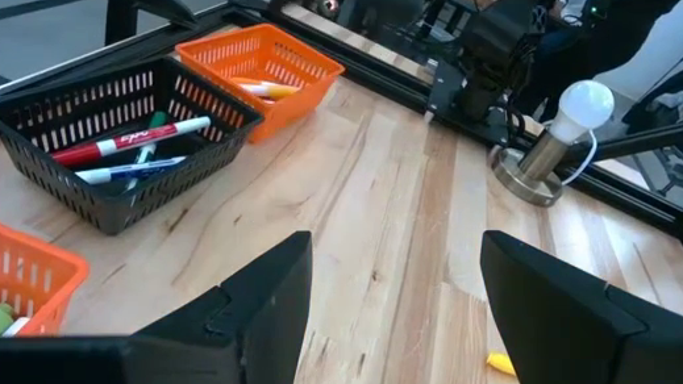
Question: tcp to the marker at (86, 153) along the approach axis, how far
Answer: That'd be 7.9 in.

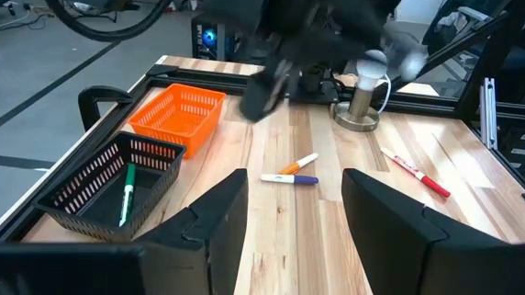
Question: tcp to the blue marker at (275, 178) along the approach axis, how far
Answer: That'd be 12.3 in.

